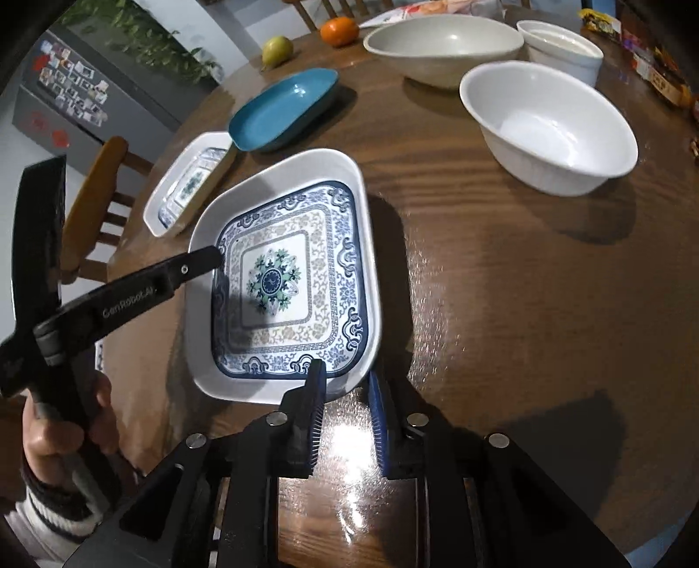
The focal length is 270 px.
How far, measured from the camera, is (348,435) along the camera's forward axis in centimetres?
13.0

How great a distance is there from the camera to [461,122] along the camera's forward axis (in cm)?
16.2

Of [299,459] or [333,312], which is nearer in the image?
[299,459]

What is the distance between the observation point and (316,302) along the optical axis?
0.15 m

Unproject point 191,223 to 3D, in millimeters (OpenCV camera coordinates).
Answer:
(-170, -81, 250)

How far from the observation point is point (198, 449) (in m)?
0.06

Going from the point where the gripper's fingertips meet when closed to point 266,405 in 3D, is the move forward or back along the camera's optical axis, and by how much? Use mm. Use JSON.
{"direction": "forward", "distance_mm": 24}

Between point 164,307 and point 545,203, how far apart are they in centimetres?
32.9

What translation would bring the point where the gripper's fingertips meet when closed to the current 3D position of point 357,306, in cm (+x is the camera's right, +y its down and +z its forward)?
(0.4, -3.3, 0.7)

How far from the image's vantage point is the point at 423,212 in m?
0.15

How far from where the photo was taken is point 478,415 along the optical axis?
0.11 m

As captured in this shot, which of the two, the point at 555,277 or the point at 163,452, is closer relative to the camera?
the point at 555,277

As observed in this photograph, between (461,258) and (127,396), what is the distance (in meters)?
0.36

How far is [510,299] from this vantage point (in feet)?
0.39

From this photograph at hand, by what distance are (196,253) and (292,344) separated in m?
0.09

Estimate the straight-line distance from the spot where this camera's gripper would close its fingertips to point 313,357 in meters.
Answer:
0.02

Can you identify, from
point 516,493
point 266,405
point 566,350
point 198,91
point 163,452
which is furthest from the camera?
point 198,91

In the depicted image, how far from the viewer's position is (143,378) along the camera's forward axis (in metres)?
0.22

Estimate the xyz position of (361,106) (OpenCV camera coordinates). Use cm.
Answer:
(1.4, -18.1, 20.7)

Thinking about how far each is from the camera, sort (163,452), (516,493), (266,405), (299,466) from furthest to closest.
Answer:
(163,452)
(266,405)
(299,466)
(516,493)

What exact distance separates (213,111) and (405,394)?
0.56 metres

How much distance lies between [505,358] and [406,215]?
10.0 centimetres

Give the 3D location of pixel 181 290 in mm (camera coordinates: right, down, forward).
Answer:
(-158, -8, 222)

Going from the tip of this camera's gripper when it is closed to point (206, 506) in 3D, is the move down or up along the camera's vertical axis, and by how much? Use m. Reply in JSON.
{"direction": "down", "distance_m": 0.019}

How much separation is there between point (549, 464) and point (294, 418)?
0.413 feet

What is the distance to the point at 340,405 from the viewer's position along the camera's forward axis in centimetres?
13.7

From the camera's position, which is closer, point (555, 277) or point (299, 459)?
point (299, 459)
